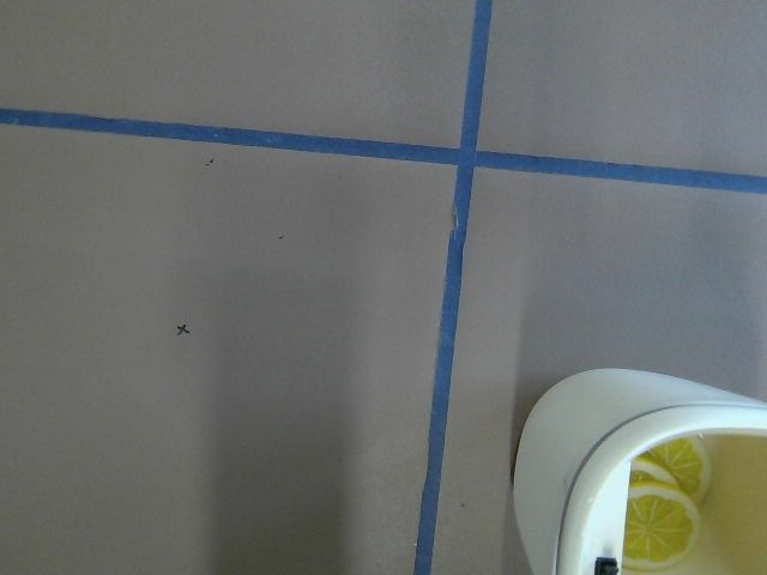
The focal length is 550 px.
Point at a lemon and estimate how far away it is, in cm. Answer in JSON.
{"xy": [683, 455], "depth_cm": 33.0}
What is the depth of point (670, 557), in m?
0.322
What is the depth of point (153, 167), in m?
0.347
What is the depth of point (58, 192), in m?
0.350
